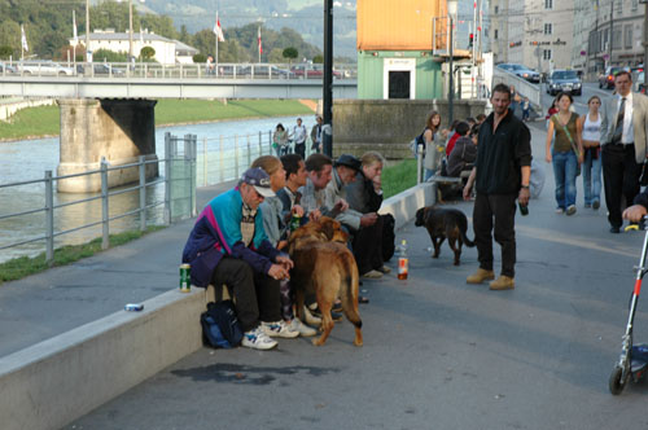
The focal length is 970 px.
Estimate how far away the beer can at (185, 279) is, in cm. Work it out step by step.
Edge pixels: (185, 263), (185, 292)
Physical size ~ 20.5 cm
Apparent size = 292 - 263 = 29 px
Depth = focal length * physical size / apparent size = 970 * 20.5 / 29 = 685.7 cm
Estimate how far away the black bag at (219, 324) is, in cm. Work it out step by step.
Edge pixels: (221, 300), (221, 348)
Physical size ~ 34.7 cm
Apparent size = 348 - 300 = 48 px
Depth = focal length * physical size / apparent size = 970 * 34.7 / 48 = 701.2 cm
